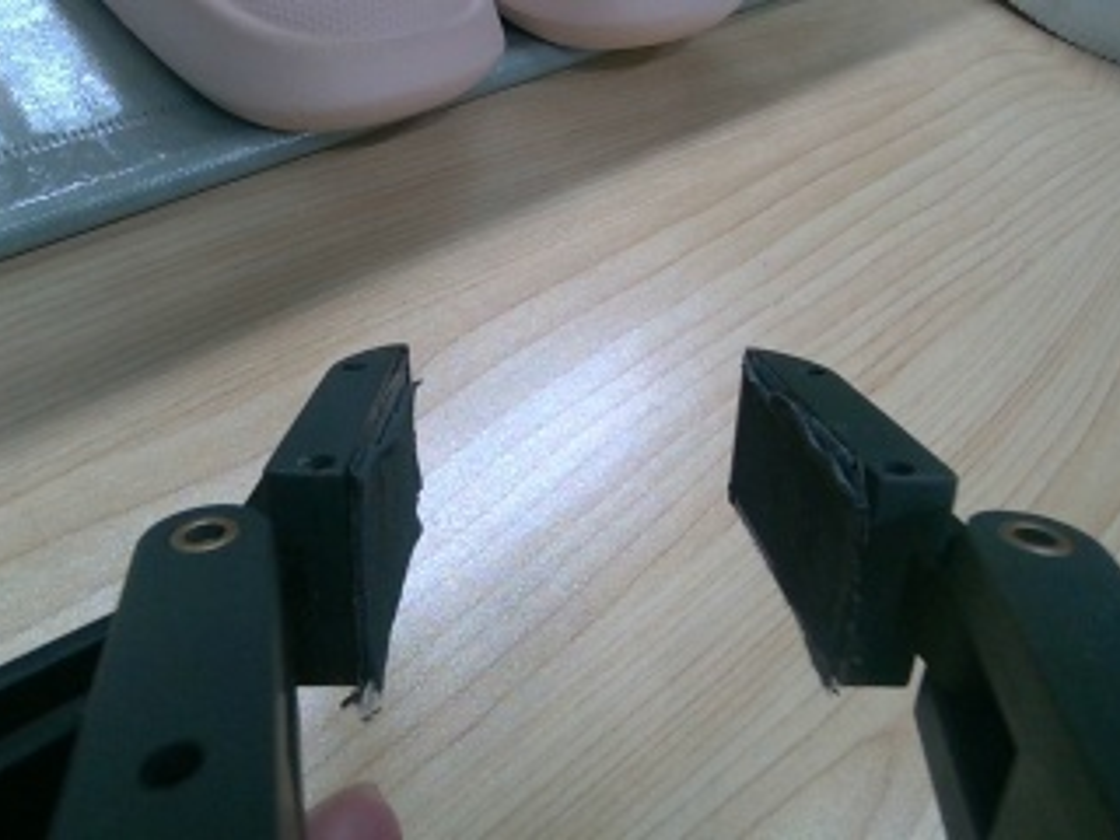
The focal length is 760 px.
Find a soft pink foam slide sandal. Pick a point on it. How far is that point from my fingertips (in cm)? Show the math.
Where the fingertips would meet: pixel (596, 433), depth: about 11.2 cm
Soft pink foam slide sandal: pixel (313, 64), depth: about 17.8 cm
Ahead = object depth - fingertip depth = 17.8 - 11.2 = 6.6 cm
Right of the fingertips: about -6.0 cm
Down from the fingertips: about -8.6 cm
Total distance = sqrt(ahead^2 + right^2 + down^2) = sqrt(6.6^2 + (-6.0)^2 + (-8.6)^2) = 12.4 cm
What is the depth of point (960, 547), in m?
0.073
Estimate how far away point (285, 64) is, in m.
0.176
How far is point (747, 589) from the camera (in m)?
0.171
